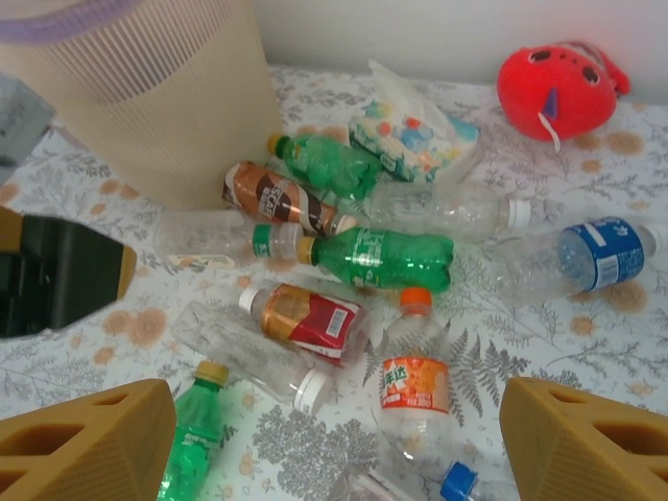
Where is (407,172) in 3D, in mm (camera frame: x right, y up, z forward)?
(83, 88, 473)

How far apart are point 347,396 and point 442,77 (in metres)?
0.492

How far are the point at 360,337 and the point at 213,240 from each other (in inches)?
7.71

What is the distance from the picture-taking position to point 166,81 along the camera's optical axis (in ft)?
1.206

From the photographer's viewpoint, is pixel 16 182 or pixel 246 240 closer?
pixel 246 240

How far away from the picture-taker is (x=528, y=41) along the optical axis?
1.783 feet

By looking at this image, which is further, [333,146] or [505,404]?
[333,146]

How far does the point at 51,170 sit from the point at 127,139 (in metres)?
0.331

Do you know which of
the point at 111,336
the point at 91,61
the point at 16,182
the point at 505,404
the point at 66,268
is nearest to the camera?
the point at 505,404

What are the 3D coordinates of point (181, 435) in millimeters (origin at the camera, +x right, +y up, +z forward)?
(-132, -159, 349)

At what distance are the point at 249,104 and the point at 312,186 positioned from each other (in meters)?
0.119

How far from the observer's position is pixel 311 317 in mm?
380

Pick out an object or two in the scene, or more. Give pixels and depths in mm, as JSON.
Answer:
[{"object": "orange-labelled bottle", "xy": [414, 381], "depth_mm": 338}]

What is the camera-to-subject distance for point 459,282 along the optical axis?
43.7cm

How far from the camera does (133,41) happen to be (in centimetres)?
32.6

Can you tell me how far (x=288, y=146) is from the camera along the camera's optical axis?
510mm

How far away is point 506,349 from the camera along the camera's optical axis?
0.396m

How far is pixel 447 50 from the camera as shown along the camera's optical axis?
0.592 m
